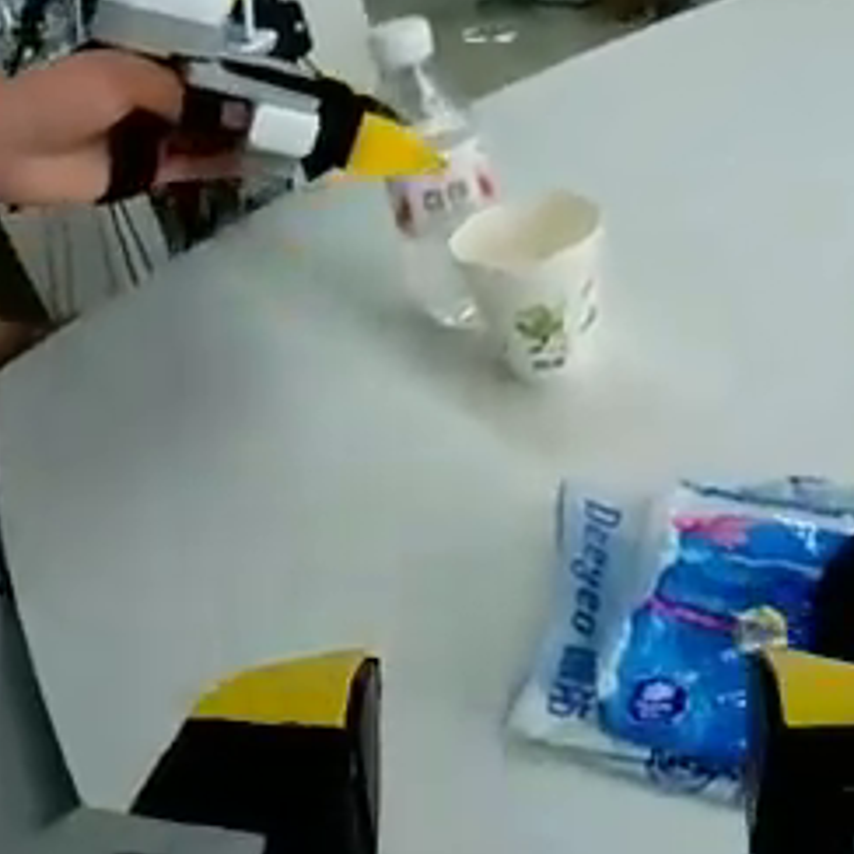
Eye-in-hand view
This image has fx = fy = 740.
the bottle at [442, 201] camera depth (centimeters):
37.3
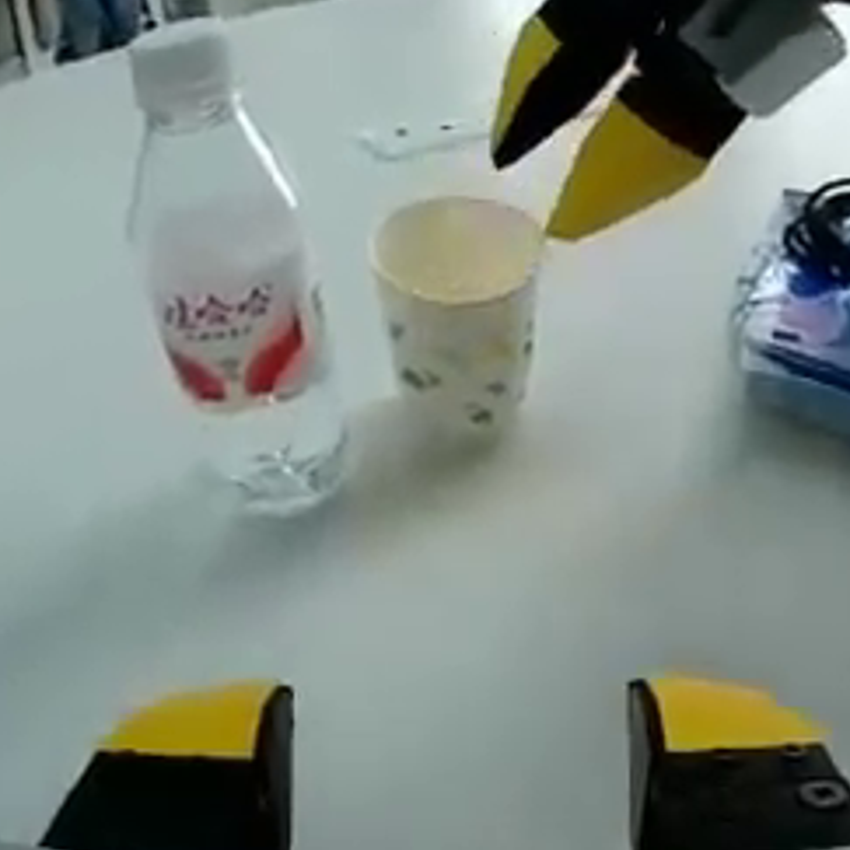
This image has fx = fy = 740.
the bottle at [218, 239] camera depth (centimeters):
19.3
